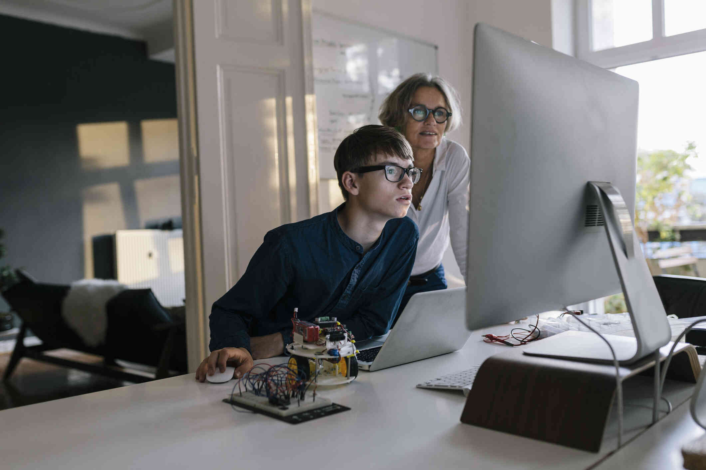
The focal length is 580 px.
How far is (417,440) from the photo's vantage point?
77 cm

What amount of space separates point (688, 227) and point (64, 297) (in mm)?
3891

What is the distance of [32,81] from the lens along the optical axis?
563cm

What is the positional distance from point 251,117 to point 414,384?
183cm

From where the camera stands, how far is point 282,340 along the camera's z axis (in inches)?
52.4

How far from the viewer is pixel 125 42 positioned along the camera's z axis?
6242 mm

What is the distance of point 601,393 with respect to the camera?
741 millimetres

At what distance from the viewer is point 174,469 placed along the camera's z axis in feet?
2.33

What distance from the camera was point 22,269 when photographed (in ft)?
18.4

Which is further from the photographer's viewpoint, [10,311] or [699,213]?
[10,311]

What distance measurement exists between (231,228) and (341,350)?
1.60 metres

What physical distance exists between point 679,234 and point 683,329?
2.66m

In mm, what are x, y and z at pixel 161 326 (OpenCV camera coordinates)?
(-1069, 511, 3242)

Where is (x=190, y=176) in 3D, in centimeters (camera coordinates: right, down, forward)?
(-70, -25, 248)

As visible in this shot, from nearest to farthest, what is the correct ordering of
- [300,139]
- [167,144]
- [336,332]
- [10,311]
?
[336,332]
[300,139]
[10,311]
[167,144]

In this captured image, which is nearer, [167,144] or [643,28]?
[643,28]

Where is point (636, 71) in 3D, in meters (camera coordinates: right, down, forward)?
(1.72, -0.99, 3.52)

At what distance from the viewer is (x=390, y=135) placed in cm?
150

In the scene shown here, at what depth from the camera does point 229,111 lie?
252 cm

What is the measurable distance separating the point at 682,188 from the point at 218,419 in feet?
11.1

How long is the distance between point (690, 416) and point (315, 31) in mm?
2583

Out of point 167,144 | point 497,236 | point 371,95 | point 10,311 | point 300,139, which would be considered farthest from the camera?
point 167,144

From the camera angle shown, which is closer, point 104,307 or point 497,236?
point 497,236
